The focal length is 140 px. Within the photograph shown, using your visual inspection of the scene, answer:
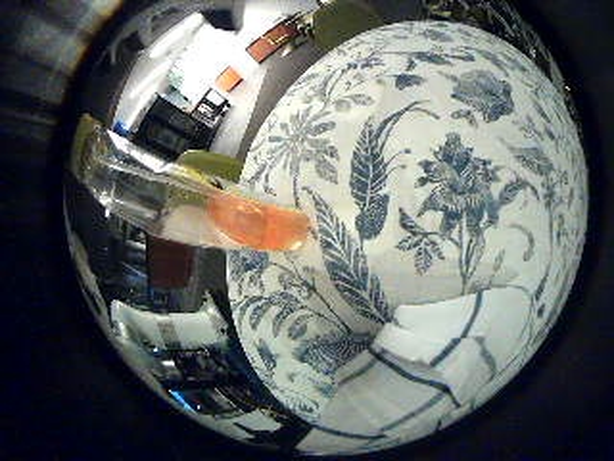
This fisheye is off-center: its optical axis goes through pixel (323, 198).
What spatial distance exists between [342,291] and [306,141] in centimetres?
15.4

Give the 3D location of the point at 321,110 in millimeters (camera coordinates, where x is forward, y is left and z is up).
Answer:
(166, 6, 103)

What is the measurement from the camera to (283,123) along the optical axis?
19.3 centimetres

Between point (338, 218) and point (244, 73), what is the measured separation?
5432mm

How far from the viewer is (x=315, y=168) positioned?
143 millimetres

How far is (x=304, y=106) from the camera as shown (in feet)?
0.605

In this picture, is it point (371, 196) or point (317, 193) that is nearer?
point (371, 196)

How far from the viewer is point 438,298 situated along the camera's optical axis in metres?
0.066

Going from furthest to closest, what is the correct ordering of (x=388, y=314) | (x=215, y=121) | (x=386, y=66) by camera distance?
(x=215, y=121), (x=386, y=66), (x=388, y=314)

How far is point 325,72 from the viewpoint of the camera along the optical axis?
7.68 inches

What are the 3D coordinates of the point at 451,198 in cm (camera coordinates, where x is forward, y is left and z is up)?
(8.3, -9.1, -0.4)

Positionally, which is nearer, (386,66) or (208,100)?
(386,66)

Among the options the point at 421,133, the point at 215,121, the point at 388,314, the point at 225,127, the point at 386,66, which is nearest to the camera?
the point at 388,314

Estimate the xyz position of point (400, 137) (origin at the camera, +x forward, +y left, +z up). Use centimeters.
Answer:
(11.4, -6.5, 4.9)

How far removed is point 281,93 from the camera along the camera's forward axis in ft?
6.188

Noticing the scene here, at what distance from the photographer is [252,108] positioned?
6.973 ft

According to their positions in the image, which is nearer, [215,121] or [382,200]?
[382,200]

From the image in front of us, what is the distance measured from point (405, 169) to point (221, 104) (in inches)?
175.66

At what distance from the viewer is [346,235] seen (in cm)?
11.1

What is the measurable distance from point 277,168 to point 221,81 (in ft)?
16.939

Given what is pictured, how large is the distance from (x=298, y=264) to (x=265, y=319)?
0.082 m

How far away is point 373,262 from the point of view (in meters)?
0.096
